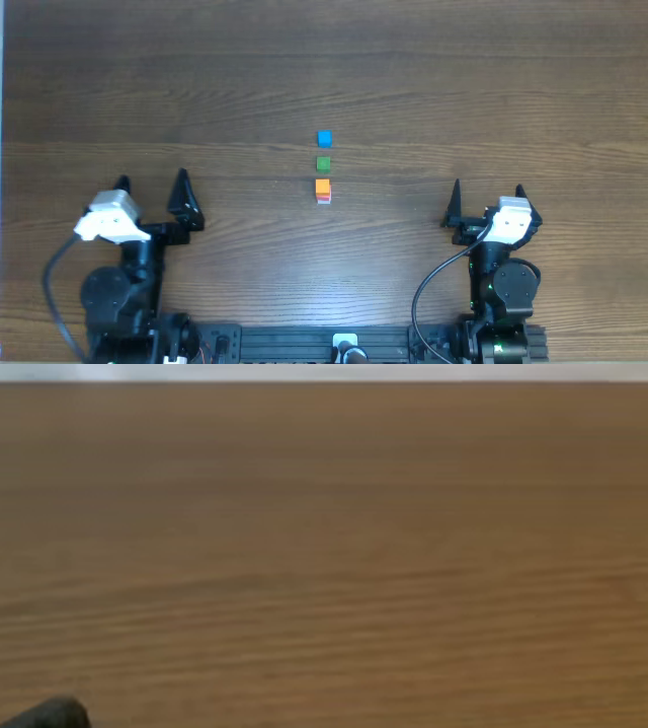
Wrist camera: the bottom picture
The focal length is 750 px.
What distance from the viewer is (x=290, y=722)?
1.108ft

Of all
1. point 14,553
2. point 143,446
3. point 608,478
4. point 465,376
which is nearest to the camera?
point 14,553

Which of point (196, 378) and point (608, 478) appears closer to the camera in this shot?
point (608, 478)

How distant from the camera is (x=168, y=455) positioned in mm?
542

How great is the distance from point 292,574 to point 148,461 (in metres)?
0.169

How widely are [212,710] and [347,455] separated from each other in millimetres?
238

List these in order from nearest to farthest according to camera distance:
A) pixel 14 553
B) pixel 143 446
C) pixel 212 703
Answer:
1. pixel 212 703
2. pixel 14 553
3. pixel 143 446

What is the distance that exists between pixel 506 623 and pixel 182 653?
15.9 cm

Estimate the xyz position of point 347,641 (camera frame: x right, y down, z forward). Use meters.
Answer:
(0.013, 0.047, 0.376)

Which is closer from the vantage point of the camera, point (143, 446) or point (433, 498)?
point (433, 498)

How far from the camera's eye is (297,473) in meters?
0.513

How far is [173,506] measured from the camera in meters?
0.488

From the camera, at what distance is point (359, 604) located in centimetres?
39.8

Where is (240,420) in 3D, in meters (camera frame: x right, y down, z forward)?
(-0.060, -0.095, 0.582)

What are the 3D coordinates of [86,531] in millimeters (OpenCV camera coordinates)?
(-136, -10, 471)

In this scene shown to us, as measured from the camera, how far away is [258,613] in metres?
0.399

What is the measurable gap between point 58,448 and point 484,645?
34.3 cm

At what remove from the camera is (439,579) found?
1.352 ft

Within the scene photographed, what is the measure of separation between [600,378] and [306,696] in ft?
1.405

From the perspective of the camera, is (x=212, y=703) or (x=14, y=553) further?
(x=14, y=553)

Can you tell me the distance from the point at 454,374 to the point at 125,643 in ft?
1.220

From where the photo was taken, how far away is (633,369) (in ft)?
2.022

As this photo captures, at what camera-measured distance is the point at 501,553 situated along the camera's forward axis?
42.6 cm
